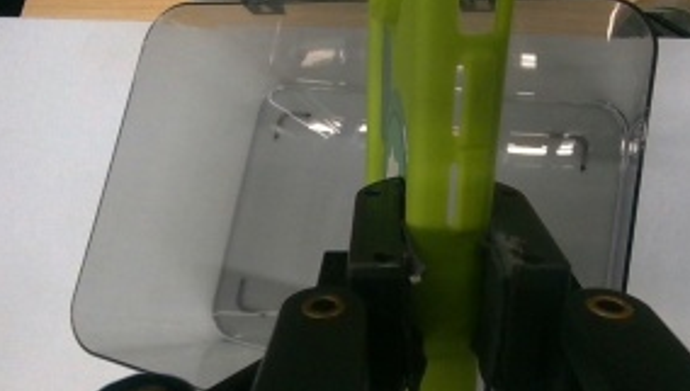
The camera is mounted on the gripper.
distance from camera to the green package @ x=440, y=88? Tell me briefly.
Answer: Roughly 3.1 in from the viewpoint.
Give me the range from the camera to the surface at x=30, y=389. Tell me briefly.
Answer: About 15.2 in.
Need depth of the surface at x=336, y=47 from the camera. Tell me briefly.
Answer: Maybe 13.1 in.
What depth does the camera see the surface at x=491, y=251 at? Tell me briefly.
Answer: It's about 3.2 in away.
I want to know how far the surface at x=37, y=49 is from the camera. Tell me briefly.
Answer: About 18.2 in from the camera.
